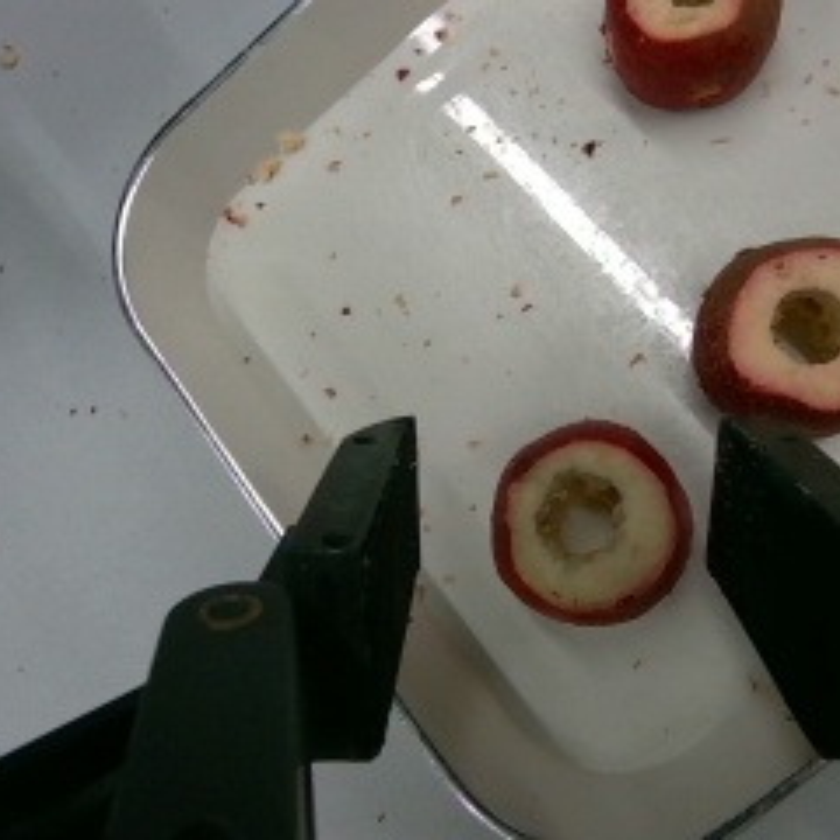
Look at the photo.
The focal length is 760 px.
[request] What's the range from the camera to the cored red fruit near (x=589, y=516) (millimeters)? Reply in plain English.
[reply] The camera sees the cored red fruit near (x=589, y=516) at a depth of 117 millimeters.
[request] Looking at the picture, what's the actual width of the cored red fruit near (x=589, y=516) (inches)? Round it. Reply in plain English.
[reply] The true width of the cored red fruit near (x=589, y=516) is 1 inch.
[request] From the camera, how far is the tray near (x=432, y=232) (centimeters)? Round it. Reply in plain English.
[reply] The range from the camera to the tray near (x=432, y=232) is 14 centimeters.
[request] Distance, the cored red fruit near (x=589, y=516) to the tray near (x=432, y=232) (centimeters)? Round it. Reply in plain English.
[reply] The distance from the cored red fruit near (x=589, y=516) to the tray near (x=432, y=232) is 6 centimeters.
